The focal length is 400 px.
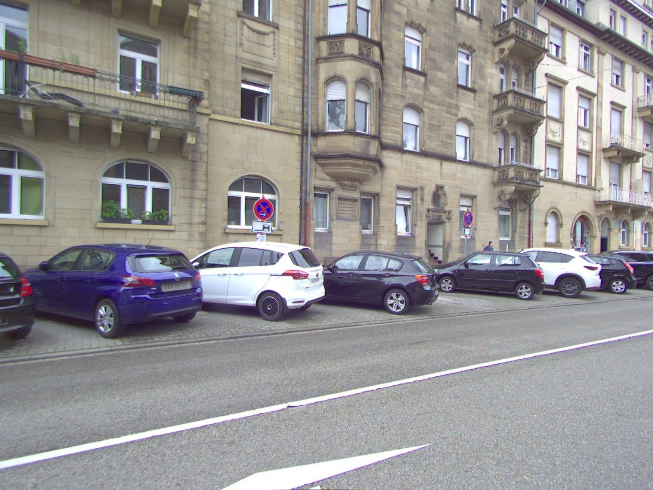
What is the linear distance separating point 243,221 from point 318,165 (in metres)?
3.73

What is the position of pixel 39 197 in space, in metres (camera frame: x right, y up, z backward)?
(-7.95, 1.26, -11.00)

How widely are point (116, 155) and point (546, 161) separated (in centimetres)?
2366

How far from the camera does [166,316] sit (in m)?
8.11

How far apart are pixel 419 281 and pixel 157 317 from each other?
5.84 metres

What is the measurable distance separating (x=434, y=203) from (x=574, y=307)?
9942 mm

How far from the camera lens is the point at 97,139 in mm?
11470

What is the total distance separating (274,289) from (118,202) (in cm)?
671

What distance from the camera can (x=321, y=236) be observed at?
632 inches

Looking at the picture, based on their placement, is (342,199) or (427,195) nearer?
(342,199)

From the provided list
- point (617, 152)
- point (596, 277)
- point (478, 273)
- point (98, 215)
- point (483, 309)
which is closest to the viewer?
point (483, 309)

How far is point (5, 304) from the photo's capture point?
5613mm

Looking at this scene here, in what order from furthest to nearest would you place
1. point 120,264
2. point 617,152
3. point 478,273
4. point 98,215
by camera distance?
point 617,152 > point 478,273 > point 98,215 > point 120,264

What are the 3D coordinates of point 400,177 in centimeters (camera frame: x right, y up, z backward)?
(331, 294, -1816)

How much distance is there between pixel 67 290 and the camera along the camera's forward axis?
6.95 meters

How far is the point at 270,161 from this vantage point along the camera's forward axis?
581 inches

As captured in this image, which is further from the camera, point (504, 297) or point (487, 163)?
point (487, 163)

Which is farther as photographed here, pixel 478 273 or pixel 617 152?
pixel 617 152

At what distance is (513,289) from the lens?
1352cm

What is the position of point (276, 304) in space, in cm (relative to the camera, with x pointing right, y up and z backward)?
(-104, -118, -826)

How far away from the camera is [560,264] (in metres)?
14.6

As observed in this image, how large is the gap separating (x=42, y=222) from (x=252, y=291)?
678 cm

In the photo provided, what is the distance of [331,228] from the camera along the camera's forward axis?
1629 cm
